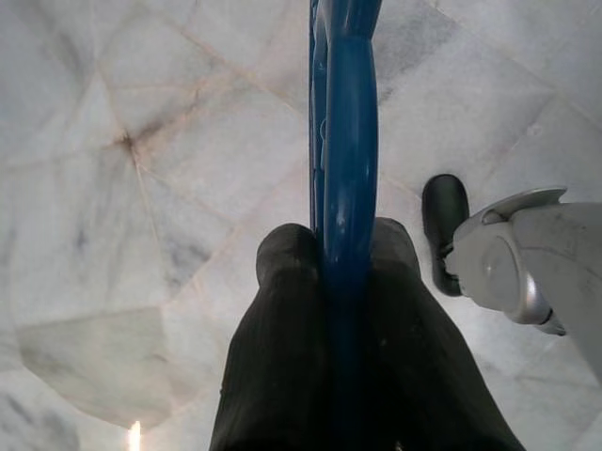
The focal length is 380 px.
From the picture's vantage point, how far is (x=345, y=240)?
68mm

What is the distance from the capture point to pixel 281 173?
0.63 meters

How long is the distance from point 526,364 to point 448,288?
18.4cm

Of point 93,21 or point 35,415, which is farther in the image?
point 35,415

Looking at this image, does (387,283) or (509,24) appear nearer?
(387,283)

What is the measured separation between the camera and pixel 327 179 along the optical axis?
0.225 ft

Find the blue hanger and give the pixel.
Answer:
(346, 122)

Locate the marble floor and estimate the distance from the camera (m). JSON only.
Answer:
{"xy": [141, 141], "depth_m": 0.671}

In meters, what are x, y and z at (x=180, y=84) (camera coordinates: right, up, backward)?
(-0.208, 0.249, -0.645)

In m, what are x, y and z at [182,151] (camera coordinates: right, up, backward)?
(-0.207, 0.135, -0.659)

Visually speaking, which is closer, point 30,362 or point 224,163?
point 224,163

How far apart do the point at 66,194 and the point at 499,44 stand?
785mm

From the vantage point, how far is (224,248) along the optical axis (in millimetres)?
665

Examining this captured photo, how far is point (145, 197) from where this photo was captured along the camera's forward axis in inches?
26.81

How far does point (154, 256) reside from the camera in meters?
0.69

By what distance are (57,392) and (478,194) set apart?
0.88 m

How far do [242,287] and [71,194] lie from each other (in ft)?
1.23

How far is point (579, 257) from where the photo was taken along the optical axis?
19.7cm

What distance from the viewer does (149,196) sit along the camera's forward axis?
0.68 meters
